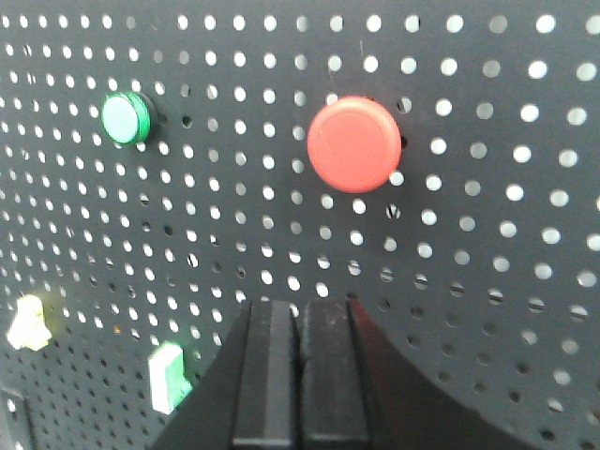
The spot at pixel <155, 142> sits 26 centimetres from the camera.
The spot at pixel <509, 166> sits 19 centimetres from the camera.
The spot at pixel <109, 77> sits 26 centimetres from the camera.
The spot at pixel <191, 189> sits 26 centimetres from the camera.
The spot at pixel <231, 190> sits 25 centimetres from the camera.
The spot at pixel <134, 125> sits 24 centimetres from the camera.
